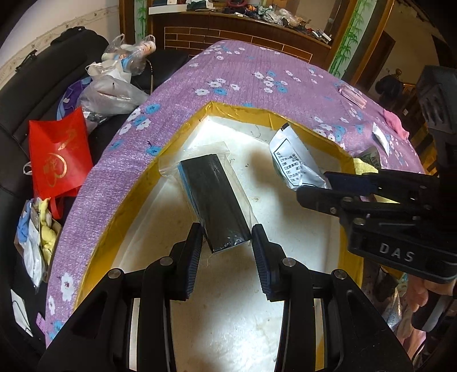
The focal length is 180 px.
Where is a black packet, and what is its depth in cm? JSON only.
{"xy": [210, 193], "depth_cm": 12.4}
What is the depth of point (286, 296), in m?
0.064
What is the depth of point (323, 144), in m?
0.174
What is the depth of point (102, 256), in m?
0.093
